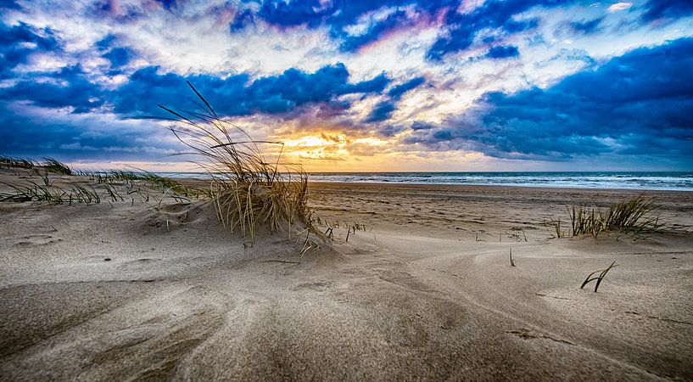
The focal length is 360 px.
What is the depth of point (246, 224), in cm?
220.3
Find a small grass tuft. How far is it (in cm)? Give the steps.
Pixel: (610, 219)
Edge pixels: (546, 227), (656, 214)
Apparent size = sqrt((656 - 546)^2 + (227 - 214)^2) = 111 px
True size: about 95.0 cm
Distance from the camera = focal length * true size / apparent size = 360 * 95.0 / 111 = 308.1 cm
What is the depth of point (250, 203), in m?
2.199
